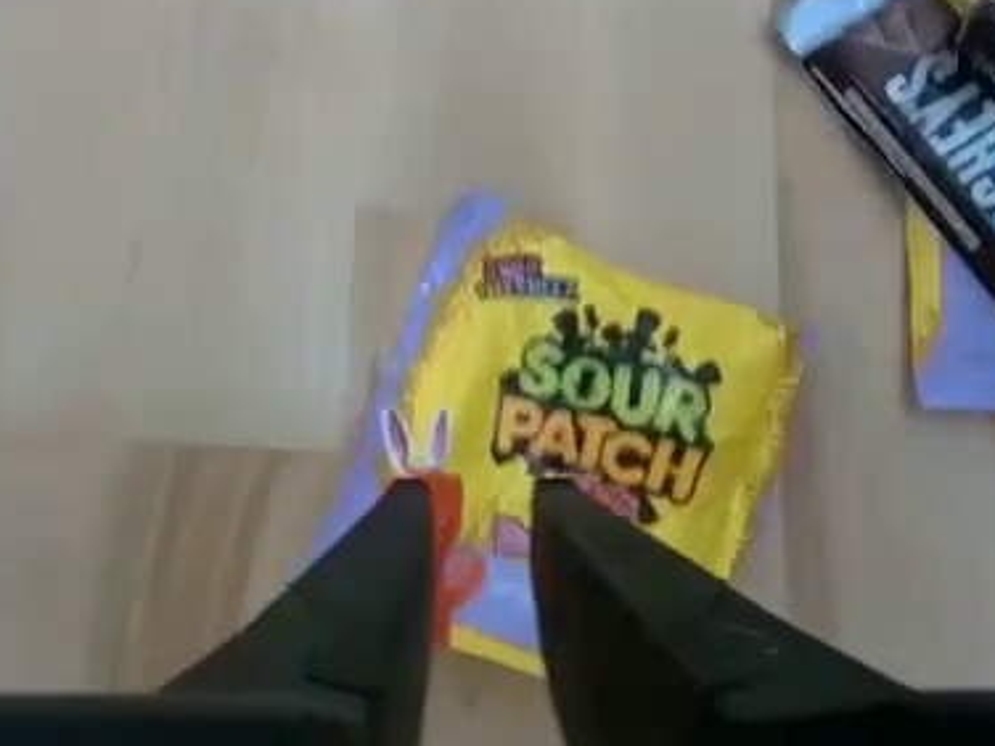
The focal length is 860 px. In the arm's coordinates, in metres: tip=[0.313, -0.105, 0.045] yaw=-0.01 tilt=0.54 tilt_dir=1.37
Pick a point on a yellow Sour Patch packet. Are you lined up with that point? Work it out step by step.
Yellow Sour Patch packet: at (609, 424)
Going straight down, the gripper lands at: (427, 518)
Offset right in the image ≈ 0.033 m
Offset up in the image ≈ 0.017 m
Image right, in the arm's axes = (cos(yaw), sin(yaw)) = (cos(-0.01), sin(-0.01)) = (1.000, -0.010)
Image up, in the arm's axes = (-sin(yaw), cos(yaw)) = (0.010, 1.000)
Move = offset right * image right + offset up * image up = 0.033 * (1.000, -0.010) + 0.017 * (0.010, 1.000) = (0.033, 0.017) m
Target = tip + move = (0.313, -0.105) + (0.033, 0.017) = (0.346, -0.088) m
Length of the move = sqrt(0.033^2 + 0.017^2) = 0.037 m
Lined up (within 0.02 m)? 0.037 >= 0.02, so no
